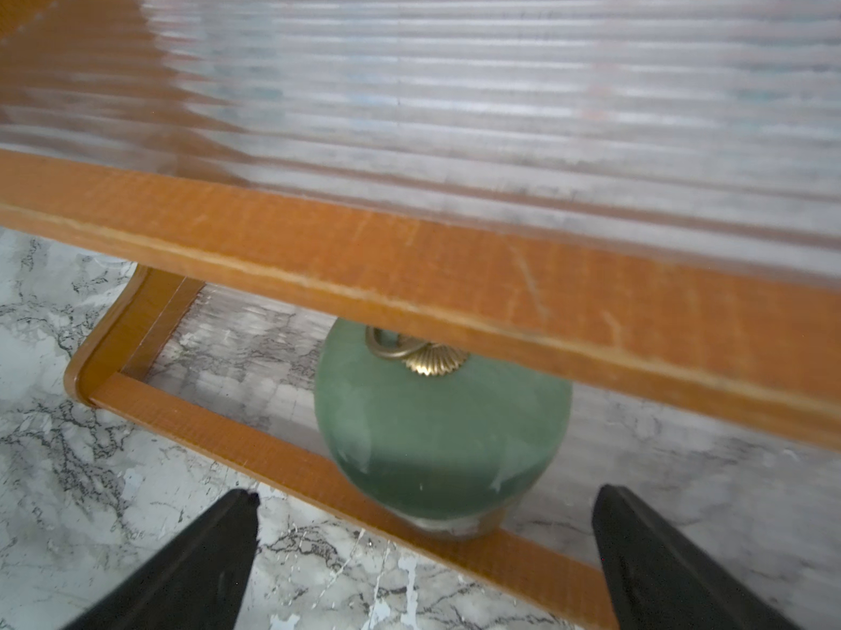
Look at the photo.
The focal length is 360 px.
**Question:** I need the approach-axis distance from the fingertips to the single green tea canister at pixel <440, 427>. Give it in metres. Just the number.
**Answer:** 0.010

